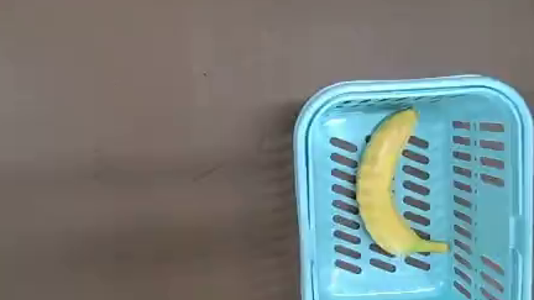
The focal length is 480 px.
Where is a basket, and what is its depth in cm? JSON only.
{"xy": [462, 187], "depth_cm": 50.9}
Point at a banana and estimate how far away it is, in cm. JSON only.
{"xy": [388, 227], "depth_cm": 52.6}
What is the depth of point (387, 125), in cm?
51.8
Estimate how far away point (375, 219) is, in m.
0.524
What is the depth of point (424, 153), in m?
0.537
